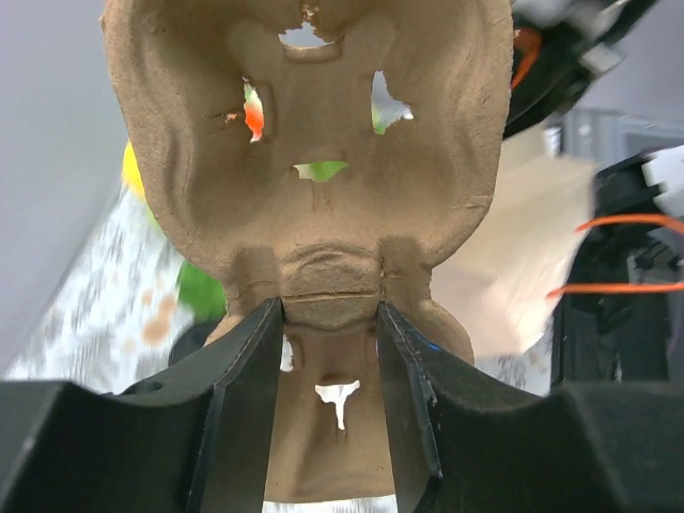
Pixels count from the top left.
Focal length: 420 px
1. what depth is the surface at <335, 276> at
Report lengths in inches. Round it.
About 5 inches.
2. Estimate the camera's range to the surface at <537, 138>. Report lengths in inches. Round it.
About 14 inches.
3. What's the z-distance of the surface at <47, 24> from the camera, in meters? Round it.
About 0.57 meters.
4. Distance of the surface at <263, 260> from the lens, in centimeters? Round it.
About 14 centimeters.
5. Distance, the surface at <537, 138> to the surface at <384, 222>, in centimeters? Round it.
About 28 centimeters.
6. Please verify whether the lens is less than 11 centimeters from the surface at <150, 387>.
Yes.
